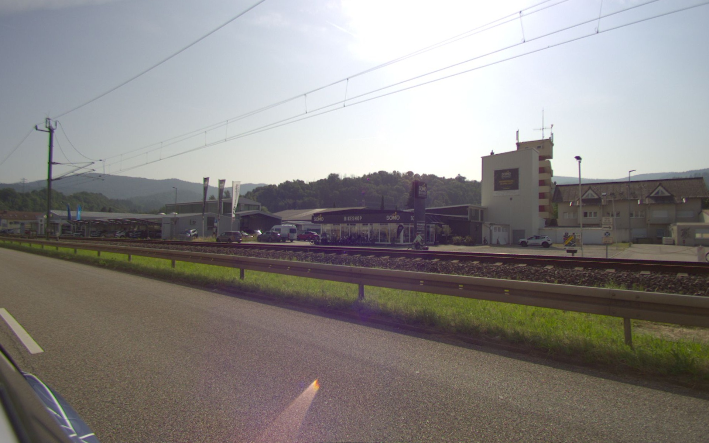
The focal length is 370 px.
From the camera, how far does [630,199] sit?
67.7 meters

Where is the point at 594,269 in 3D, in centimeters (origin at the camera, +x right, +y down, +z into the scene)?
(576, 112, 864)

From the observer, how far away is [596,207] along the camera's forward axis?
69.6 metres

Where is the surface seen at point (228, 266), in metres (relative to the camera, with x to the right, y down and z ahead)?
(-3.14, 1.17, 9.60)

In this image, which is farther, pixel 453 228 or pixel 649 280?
pixel 453 228

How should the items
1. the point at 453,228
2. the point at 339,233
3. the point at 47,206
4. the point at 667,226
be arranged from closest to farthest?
the point at 47,206 < the point at 339,233 < the point at 453,228 < the point at 667,226

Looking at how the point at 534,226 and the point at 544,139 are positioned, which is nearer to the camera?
the point at 534,226

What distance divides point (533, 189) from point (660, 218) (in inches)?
1055

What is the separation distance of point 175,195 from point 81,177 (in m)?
18.8

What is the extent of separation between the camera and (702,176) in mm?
65761

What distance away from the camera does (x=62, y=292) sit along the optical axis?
868 centimetres

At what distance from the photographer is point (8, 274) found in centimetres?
1241

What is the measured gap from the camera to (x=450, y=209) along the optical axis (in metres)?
57.7

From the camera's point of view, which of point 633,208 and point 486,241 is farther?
point 633,208

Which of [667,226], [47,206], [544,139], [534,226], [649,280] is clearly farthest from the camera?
[544,139]

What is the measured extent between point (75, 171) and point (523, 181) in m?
58.9

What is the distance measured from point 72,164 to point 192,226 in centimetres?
2982

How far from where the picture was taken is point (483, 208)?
2346 inches

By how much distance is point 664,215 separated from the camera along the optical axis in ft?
210

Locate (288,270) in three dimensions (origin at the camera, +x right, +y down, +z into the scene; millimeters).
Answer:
(-1287, 1049, 7900)

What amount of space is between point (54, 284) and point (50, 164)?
112 ft

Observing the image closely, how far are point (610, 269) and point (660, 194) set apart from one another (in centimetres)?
7531

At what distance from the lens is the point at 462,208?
56389 mm
